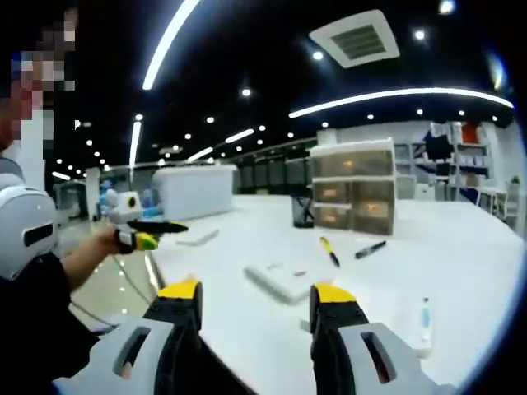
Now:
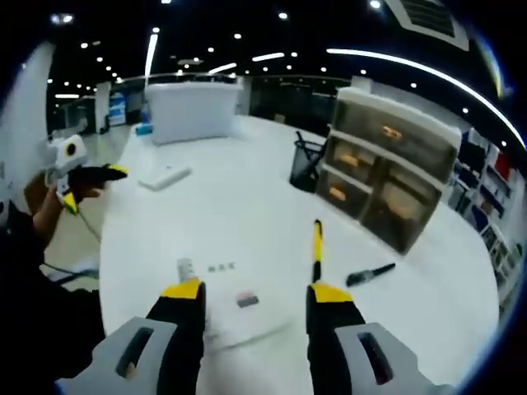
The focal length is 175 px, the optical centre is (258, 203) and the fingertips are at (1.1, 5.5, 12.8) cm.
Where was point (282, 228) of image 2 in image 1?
[301, 246]
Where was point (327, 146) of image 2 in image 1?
[313, 191]
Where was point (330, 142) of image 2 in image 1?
[315, 187]
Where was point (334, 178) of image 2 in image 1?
[325, 209]
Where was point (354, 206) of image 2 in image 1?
[343, 221]
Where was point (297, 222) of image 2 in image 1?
[308, 244]
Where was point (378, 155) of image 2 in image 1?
[347, 181]
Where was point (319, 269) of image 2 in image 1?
[334, 256]
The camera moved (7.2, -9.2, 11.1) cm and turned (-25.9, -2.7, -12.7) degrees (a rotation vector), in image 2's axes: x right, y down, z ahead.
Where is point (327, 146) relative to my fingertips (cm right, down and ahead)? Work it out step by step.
In image 1: (313, 191)
Lens distortion: too large to triangulate
Estimated depth ≈ 29.7 cm
Right of the camera ≈ 12.8 cm
Down from the camera ≈ -10.7 cm
Offset = (right, down, depth) - fingertips = (12.8, -10.7, 29.7) - (1.1, 5.5, 12.8) = (11.7, -16.2, 16.9) cm
Would the fingertips close on that exact spot? no
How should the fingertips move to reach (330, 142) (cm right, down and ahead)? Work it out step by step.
In image 1: (315, 187)
Lens distortion: too large to triangulate
Estimated depth ≈ 28.8 cm
Right of the camera ≈ 13.2 cm
Down from the camera ≈ -11.2 cm
Offset = (right, down, depth) - fingertips = (13.2, -11.2, 28.8) - (1.1, 5.5, 12.8) = (12.1, -16.7, 16.0) cm
Would the fingertips close on that exact spot? no
